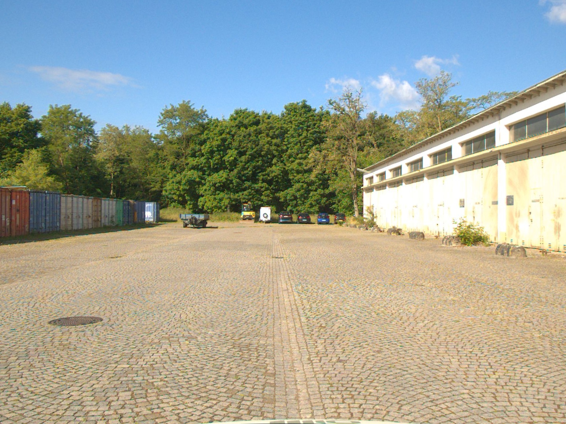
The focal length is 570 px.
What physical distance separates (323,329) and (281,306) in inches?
80.4

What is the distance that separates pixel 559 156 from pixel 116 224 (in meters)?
41.9

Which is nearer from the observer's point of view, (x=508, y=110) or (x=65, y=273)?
(x=65, y=273)

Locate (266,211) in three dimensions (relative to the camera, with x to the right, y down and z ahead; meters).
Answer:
(-2.26, -0.12, 77.59)

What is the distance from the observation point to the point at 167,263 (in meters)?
17.7

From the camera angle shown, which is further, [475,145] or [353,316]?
[475,145]

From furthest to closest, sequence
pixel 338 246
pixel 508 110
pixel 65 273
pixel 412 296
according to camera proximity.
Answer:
1. pixel 338 246
2. pixel 508 110
3. pixel 65 273
4. pixel 412 296

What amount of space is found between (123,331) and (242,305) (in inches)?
100

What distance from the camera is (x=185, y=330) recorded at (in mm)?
7495

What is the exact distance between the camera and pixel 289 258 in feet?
67.9

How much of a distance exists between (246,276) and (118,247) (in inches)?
563

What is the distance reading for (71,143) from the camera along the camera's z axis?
7918cm

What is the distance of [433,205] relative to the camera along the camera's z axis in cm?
3501

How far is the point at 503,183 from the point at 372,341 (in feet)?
63.4

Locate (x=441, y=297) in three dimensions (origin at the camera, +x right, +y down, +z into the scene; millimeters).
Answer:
(2764, 1422, 9971)

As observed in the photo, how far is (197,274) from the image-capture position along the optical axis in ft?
48.0

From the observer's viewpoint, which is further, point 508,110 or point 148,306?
point 508,110

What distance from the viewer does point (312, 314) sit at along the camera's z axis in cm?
879

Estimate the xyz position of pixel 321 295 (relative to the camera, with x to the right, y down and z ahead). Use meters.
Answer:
(0.72, 1.51, 10.75)

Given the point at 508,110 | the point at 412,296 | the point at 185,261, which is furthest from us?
the point at 508,110

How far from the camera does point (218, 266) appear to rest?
1682cm

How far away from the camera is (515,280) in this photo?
12.0 meters

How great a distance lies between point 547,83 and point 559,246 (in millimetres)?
5359
